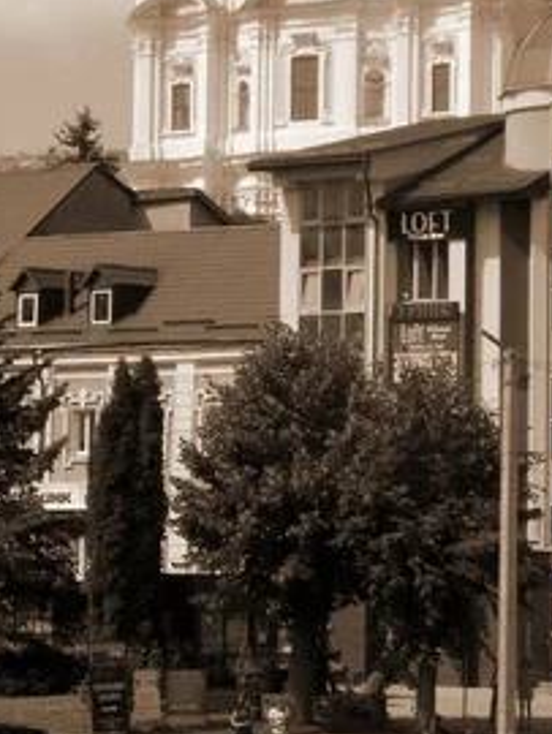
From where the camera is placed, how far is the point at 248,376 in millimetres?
63215

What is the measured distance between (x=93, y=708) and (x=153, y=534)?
28.4ft

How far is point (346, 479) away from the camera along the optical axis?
6049cm

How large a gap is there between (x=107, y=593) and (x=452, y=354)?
10.1 metres

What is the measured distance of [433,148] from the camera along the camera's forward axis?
75389 millimetres

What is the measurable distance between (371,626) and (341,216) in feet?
54.5

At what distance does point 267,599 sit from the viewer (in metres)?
61.7

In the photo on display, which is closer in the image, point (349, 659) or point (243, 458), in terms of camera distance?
point (243, 458)

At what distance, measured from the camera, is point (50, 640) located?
6845 cm

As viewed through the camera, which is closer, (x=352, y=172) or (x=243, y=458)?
(x=243, y=458)

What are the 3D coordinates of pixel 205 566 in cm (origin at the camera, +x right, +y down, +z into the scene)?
(-136, 385, 6197)

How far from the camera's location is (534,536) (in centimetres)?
7253

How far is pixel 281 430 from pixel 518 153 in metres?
14.0

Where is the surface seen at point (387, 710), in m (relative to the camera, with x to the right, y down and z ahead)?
(2.27, 6.99, 65.47)

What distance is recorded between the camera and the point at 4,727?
56552mm

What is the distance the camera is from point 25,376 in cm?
6765

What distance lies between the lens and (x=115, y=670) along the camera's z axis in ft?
206

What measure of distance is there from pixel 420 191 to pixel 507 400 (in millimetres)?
30305

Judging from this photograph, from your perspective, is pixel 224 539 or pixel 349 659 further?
pixel 349 659

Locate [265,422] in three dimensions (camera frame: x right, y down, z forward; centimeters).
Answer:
(-21, 108, 6212)

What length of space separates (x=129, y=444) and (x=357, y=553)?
10.9m
